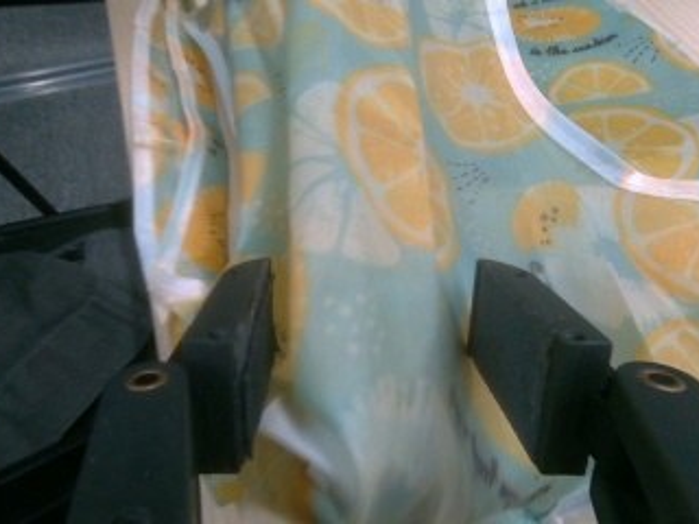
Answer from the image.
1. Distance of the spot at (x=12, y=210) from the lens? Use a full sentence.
From where the picture was taken, the spot at (x=12, y=210) is about 90.6 cm away.
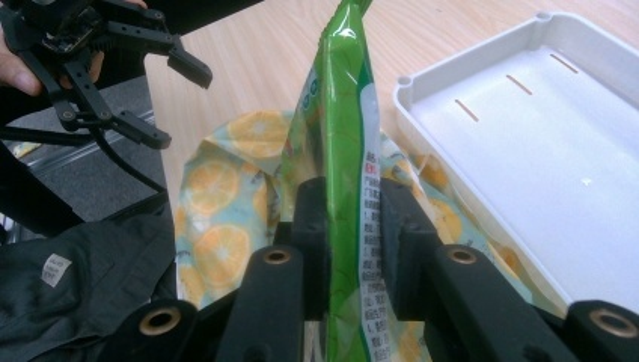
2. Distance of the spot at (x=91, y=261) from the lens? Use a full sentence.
From where the picture was taken, the spot at (x=91, y=261) is about 36.5 cm away.
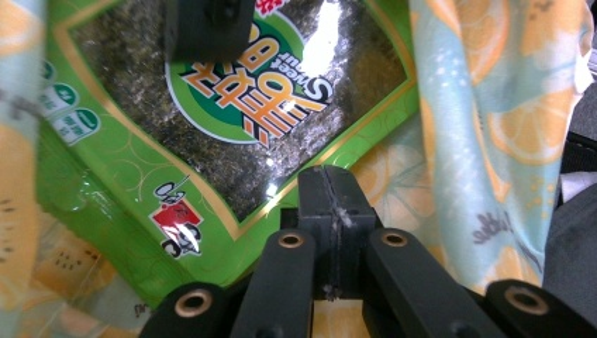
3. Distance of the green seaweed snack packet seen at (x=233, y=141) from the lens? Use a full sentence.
From where the picture was taken, the green seaweed snack packet seen at (x=233, y=141) is about 12.9 cm away.
